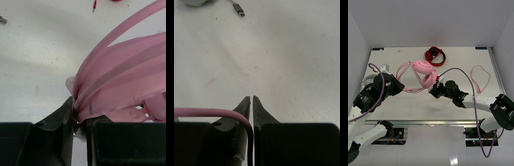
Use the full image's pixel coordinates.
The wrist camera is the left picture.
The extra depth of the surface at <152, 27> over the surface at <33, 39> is 24.6 cm.
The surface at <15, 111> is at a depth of 36.3 cm.
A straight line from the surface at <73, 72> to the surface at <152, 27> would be 46.2 cm long.
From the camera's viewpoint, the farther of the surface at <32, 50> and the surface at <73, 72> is the surface at <73, 72>.
